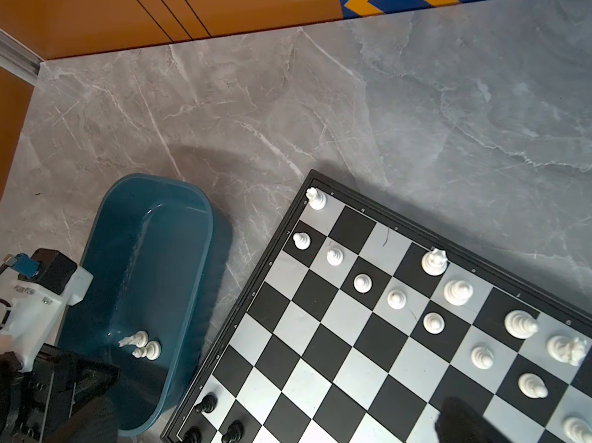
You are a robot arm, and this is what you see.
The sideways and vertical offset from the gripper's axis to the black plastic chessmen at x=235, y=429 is 3.6 cm left and 22.5 cm down.
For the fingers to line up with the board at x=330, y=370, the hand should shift 5.4 cm right.
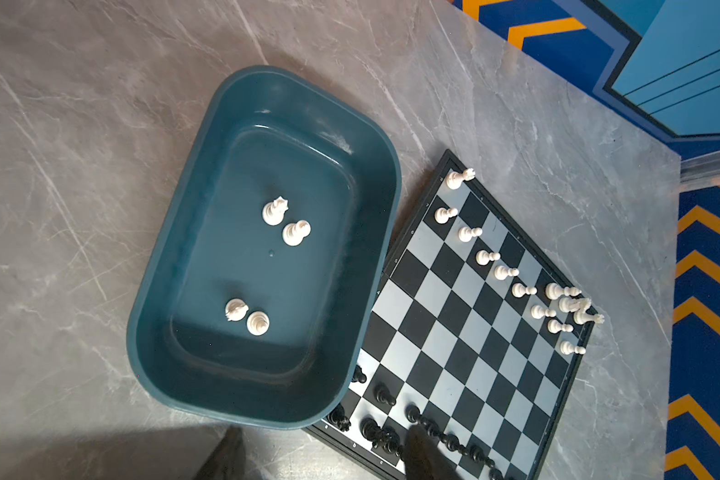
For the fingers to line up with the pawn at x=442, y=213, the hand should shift 13.0 cm right.
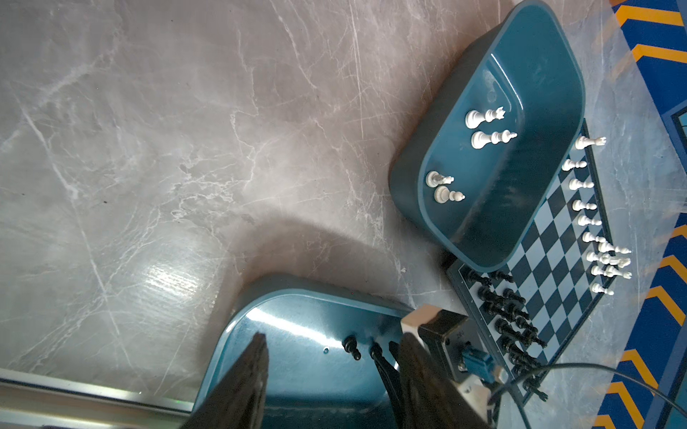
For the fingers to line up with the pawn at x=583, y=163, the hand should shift 35.3 cm right.
